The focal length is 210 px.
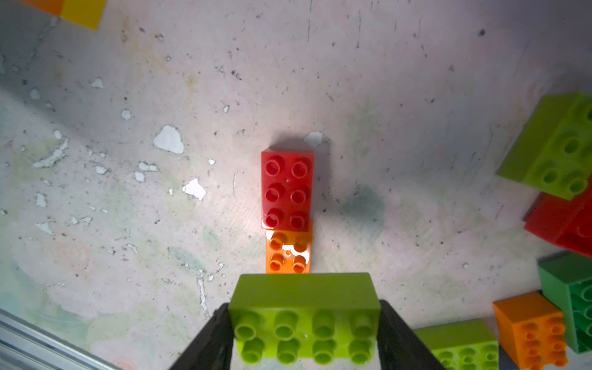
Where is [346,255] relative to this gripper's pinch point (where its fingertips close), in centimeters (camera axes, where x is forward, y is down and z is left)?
(6.8, -0.4, -3.7)

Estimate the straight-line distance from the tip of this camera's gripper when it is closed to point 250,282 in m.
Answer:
0.026

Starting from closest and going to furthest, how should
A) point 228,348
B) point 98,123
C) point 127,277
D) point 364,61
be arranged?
point 228,348 < point 364,61 < point 98,123 < point 127,277

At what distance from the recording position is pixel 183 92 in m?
0.138

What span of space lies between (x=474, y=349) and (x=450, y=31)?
0.682ft

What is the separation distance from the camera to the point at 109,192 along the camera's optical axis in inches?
6.39

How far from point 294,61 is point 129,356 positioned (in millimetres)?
307

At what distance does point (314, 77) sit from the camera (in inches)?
5.13

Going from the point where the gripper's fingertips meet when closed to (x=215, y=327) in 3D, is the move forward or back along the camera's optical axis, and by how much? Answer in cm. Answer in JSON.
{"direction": "back", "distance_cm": 1.8}

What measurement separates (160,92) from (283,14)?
0.093m

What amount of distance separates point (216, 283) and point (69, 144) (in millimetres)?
147

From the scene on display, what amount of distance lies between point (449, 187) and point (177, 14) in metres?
0.203

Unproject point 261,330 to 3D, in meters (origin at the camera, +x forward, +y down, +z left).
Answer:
(0.084, 0.053, 0.015)

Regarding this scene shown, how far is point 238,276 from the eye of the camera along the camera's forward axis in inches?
6.95

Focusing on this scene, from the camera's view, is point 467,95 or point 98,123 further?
point 98,123

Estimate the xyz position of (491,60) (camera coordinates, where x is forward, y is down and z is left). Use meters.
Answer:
(0.121, -0.071, -0.112)

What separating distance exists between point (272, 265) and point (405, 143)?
11.8cm

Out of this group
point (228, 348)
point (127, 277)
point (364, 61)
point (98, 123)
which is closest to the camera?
point (228, 348)

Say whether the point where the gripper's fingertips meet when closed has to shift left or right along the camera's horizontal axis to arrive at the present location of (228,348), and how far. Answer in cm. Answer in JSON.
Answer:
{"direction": "left", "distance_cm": 3.0}

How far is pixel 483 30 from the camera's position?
0.385 ft

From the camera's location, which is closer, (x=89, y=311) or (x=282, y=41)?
(x=282, y=41)

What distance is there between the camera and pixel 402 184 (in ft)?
0.475

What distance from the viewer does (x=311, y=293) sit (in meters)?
0.085

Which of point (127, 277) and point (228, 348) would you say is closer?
point (228, 348)

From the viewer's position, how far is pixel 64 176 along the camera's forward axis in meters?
0.161

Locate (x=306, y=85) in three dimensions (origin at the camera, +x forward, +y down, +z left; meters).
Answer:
(0.132, -0.062, -0.005)

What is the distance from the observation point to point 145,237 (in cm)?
17.2
